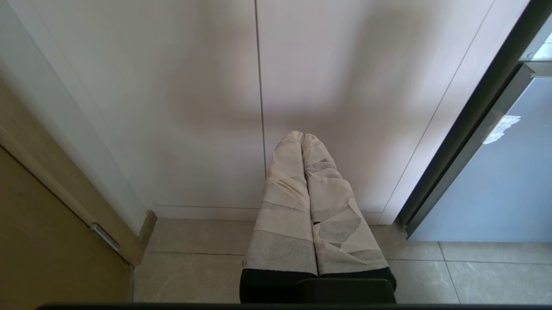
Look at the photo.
### If you stretched a string from the spot at pixel (386, 246) straight to the spot at pixel (517, 247), how long would it be? Answer in cm.
54.7cm

### I'd like the distance from the camera to the spot at pixel (216, 17). Answer in cm.
58.1cm

### How far back from the spot at pixel (321, 117) is the spot at pixel (517, 247) along the optical axis? Answer in cm.
38.2cm

### How much distance lies between the spot at pixel (83, 38) and the spot at pixel (61, 230), point to point? Answer in cm.
45.2cm

### is the camera less than 90cm away from the spot at pixel (386, 246)
No

### How far into the scene is the spot at pixel (61, 230), counting from the camera? Answer in cm.
68.7cm

### Measure how far the spot at pixel (216, 17) and the spot at pixel (180, 78) are from each other. Answer in cm.
18.0cm

